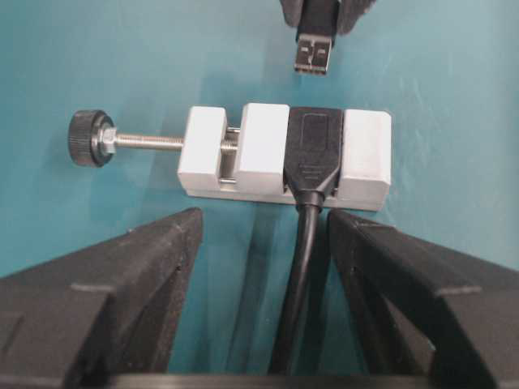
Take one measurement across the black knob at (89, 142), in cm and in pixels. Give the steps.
Physical size ≈ 1.8 cm
Edge pixels: (88, 165), (92, 110)
Size in the image = sqrt((92 - 88)^2 + (165 - 110)^2) = 55 px
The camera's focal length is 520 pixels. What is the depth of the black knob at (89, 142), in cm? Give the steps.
Distance = focal length * physical size / size in the image = 520 * 1.8 / 55 = 17.0 cm
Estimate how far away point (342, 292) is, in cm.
16.5
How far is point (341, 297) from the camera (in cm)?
16.4
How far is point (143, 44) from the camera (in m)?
0.216
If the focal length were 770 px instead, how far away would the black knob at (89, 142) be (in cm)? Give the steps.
Distance = focal length * physical size / size in the image = 770 * 1.8 / 55 = 25.2 cm
